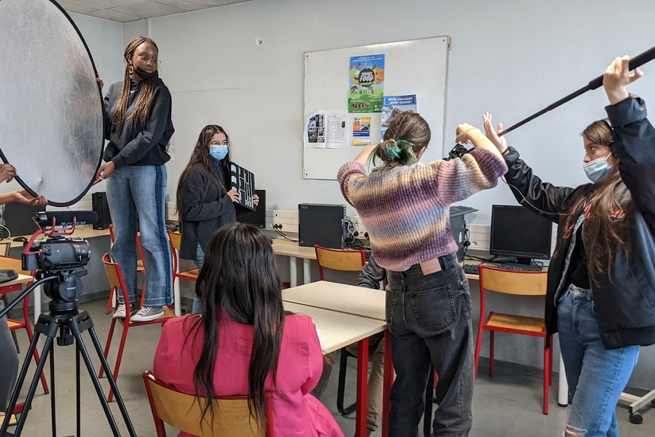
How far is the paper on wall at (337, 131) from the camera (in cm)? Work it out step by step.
Edge pixels: (336, 110), (336, 148)
Real size: about 30.2 cm
Apparent size = 148 - 110 = 38 px
Focal length: about 570 px
Depth = focal length * real size / apparent size = 570 * 30.2 / 38 = 453.0 cm
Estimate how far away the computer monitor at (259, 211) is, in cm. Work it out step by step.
Edge pixels: (260, 189), (260, 228)
Real size: about 33.9 cm
Apparent size = 228 - 189 = 39 px
Depth = focal length * real size / apparent size = 570 * 33.9 / 39 = 495.5 cm
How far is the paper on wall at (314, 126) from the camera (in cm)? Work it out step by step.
Edge pixels: (316, 110), (315, 147)
Real size: about 30.0 cm
Apparent size = sqrt((316 - 315)^2 + (147 - 110)^2) = 37 px
Depth = focal length * real size / apparent size = 570 * 30.0 / 37 = 462.2 cm
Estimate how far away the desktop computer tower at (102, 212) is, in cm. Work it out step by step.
Edge pixels: (100, 191), (102, 229)
Real size: about 35.3 cm
Apparent size = sqrt((102 - 100)^2 + (229 - 191)^2) = 38 px
Depth = focal length * real size / apparent size = 570 * 35.3 / 38 = 529.5 cm
